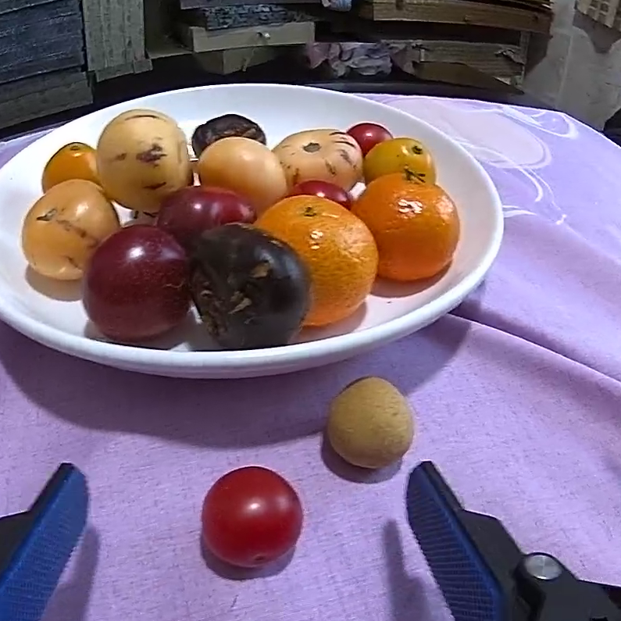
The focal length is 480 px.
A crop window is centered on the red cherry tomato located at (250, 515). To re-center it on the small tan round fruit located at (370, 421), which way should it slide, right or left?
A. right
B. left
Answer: A
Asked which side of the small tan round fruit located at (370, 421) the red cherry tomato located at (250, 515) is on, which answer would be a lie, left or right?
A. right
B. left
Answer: A
